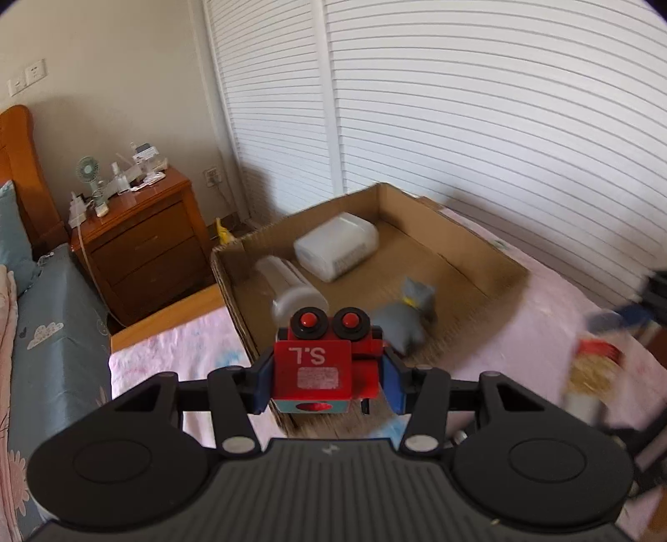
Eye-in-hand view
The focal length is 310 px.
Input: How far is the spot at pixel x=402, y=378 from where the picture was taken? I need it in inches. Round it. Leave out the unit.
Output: 4
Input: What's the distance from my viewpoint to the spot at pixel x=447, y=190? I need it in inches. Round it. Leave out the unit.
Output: 23
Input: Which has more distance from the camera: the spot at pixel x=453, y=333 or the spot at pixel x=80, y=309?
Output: spot at pixel x=80, y=309
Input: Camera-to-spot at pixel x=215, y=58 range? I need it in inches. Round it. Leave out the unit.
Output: 40
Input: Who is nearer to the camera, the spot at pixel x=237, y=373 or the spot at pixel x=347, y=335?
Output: spot at pixel x=237, y=373
